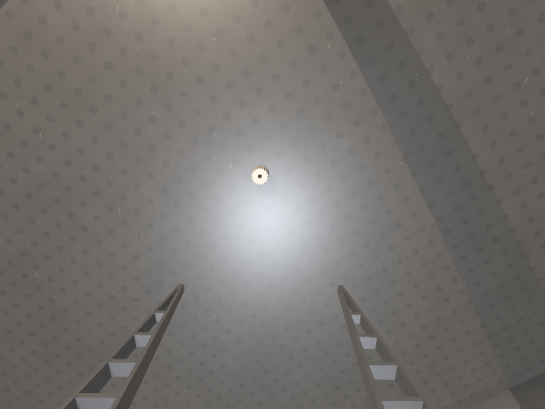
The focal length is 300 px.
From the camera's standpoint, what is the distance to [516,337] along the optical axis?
0.512 meters

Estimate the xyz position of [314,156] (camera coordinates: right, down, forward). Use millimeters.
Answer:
(60, -67, 417)

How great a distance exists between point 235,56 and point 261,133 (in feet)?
0.330

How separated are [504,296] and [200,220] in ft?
1.671

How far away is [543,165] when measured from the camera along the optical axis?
41.8cm

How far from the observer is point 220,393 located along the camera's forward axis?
557 mm

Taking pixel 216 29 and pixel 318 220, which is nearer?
pixel 216 29

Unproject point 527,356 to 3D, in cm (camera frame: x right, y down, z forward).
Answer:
(45.6, 27.1, 52.5)

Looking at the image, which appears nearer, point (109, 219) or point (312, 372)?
point (109, 219)

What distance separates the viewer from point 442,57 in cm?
37.6

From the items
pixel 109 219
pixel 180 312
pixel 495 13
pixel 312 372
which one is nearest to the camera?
pixel 495 13

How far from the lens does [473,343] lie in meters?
0.516

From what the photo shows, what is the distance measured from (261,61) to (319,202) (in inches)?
8.15

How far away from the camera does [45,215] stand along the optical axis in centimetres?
44.9

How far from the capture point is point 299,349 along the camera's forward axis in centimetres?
52.4

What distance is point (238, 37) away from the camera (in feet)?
1.220

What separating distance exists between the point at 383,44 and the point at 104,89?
1.197ft
